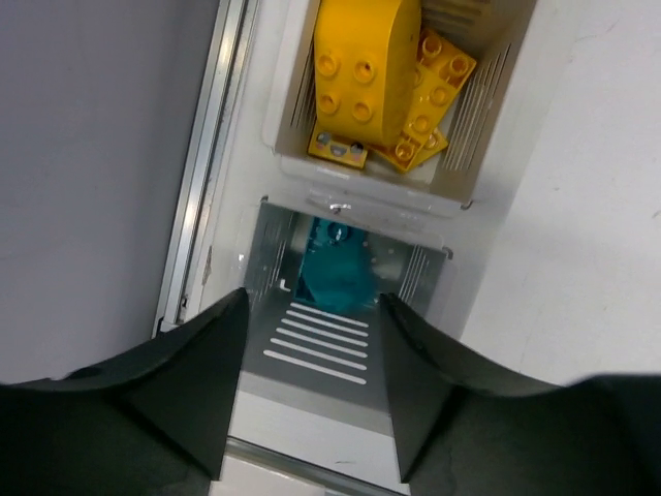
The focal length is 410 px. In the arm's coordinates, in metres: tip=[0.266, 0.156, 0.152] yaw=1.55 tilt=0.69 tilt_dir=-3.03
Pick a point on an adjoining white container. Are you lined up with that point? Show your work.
Adjoining white container: at (294, 124)
Where the gripper would land, going straight down: (338, 248)
Gap right in the image: about -0.013 m
Gap up in the image: about 0.065 m
Image right, in the arm's axes = (cos(yaw), sin(yaw)) = (cos(1.55), sin(1.55)) = (0.021, 1.000)
Image up, in the arm's axes = (-sin(yaw), cos(yaw)) = (-1.000, 0.021)
Move = gap right * image right + gap up * image up = -0.013 * (0.021, 1.000) + 0.065 * (-1.000, 0.021) = (-0.065, -0.012) m
Goal = tip + move = (0.266, 0.156) + (-0.065, -0.012) = (0.201, 0.144) m
Length of the move = sqrt((-0.065)^2 + (-0.012)^2) = 0.066 m
Lined up (within 0.02 m)? 0.066 >= 0.02, so no
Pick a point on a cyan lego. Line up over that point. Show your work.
Cyan lego: at (336, 277)
Where the gripper would land, going straight down: (338, 248)
Gap right in the image: about -0.002 m
Gap up in the image: about -0.018 m
Image right, in the arm's axes = (cos(yaw), sin(yaw)) = (cos(1.55), sin(1.55)) = (0.021, 1.000)
Image up, in the arm's axes = (-sin(yaw), cos(yaw)) = (-1.000, 0.021)
Move = gap right * image right + gap up * image up = -0.002 * (0.021, 1.000) + (-0.018) * (-1.000, 0.021) = (0.018, -0.002) m
Goal = tip + move = (0.266, 0.156) + (0.018, -0.002) = (0.284, 0.154) m
Length of the move = sqrt(0.018^2 + (-0.002)^2) = 0.018 m
Lined up to begin with (within 0.02 m)? 0.018 < 0.02, so yes
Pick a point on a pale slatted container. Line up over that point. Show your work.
Pale slatted container: at (311, 357)
Where the gripper would land, going straight down: (338, 248)
Gap right in the image: about -0.008 m
Gap up in the image: about -0.043 m
Image right, in the arm's axes = (cos(yaw), sin(yaw)) = (cos(1.55), sin(1.55)) = (0.021, 1.000)
Image up, in the arm's axes = (-sin(yaw), cos(yaw)) = (-1.000, 0.021)
Move = gap right * image right + gap up * image up = -0.008 * (0.021, 1.000) + (-0.043) * (-1.000, 0.021) = (0.043, -0.009) m
Goal = tip + move = (0.266, 0.156) + (0.043, -0.009) = (0.309, 0.147) m
Length of the move = sqrt(0.043^2 + (-0.009)^2) = 0.044 m
Lined up to begin with (within 0.02 m)? 0.044 >= 0.02, so no
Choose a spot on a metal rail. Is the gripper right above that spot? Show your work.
Metal rail: at (201, 176)
Where the gripper would land, going straight down: (338, 248)
Gap right in the image: about -0.116 m
Gap up in the image: about 0.041 m
Image right, in the arm's axes = (cos(yaw), sin(yaw)) = (cos(1.55), sin(1.55)) = (0.021, 1.000)
Image up, in the arm's axes = (-sin(yaw), cos(yaw)) = (-1.000, 0.021)
Move = gap right * image right + gap up * image up = -0.116 * (0.021, 1.000) + 0.041 * (-1.000, 0.021) = (-0.043, -0.115) m
Goal = tip + move = (0.266, 0.156) + (-0.043, -0.115) = (0.223, 0.041) m
Length of the move = sqrt((-0.043)^2 + (-0.115)^2) = 0.123 m
Lined up (within 0.02 m)? 0.123 >= 0.02, so no
